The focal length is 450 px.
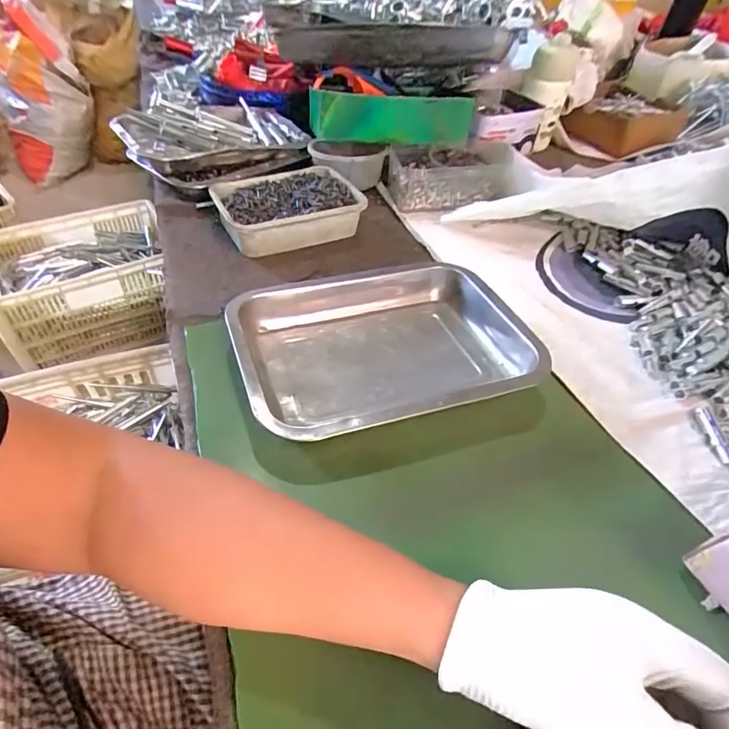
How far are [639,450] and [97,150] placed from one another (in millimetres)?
2103

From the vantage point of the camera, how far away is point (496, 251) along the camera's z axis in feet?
1.96

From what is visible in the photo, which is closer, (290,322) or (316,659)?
(316,659)

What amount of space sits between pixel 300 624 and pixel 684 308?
50.3 centimetres

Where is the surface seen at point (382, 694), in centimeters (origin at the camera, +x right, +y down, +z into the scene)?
(0.9, 18.7, 23.8)

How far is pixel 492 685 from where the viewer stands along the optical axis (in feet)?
0.62

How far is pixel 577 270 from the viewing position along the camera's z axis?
578mm

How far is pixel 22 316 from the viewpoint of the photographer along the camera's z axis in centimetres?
94.8

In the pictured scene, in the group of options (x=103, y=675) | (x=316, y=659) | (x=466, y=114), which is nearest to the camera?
(x=316, y=659)

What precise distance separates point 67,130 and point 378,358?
1.91m

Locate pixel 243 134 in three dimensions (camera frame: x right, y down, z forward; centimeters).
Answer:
(-18.8, -33.9, 70.5)

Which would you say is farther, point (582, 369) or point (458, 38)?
point (458, 38)

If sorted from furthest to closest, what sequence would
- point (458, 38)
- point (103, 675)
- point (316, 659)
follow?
1. point (458, 38)
2. point (103, 675)
3. point (316, 659)

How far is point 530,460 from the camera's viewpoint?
1.210 feet

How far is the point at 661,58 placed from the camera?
3.159ft

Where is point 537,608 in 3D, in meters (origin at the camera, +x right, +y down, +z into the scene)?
(0.080, 0.116, 0.211)

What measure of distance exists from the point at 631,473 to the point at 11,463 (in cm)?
42.1

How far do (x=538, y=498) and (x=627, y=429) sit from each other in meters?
0.11

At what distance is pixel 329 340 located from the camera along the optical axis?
17.81 inches

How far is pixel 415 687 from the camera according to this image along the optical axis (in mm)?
242

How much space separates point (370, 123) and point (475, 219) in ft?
0.77

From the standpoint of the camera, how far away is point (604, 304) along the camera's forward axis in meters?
0.53
